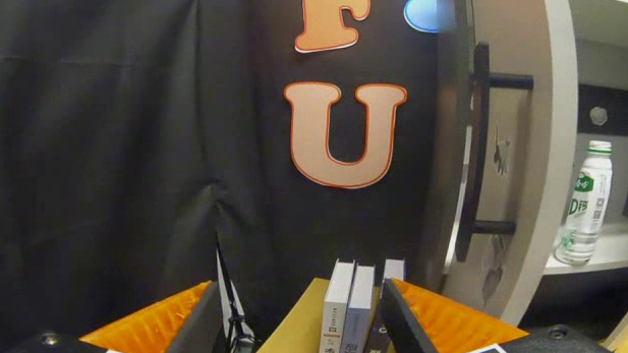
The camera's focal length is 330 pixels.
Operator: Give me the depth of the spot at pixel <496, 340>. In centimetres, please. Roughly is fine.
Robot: 9 cm
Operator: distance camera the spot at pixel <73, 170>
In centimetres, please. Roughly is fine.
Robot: 51 cm
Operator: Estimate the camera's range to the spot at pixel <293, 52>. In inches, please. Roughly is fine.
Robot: 34 in
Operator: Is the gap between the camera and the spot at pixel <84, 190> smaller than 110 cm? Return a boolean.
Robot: true
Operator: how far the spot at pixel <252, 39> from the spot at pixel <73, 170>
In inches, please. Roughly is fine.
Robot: 26 in
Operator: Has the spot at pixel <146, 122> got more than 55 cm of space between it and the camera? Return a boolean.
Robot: true
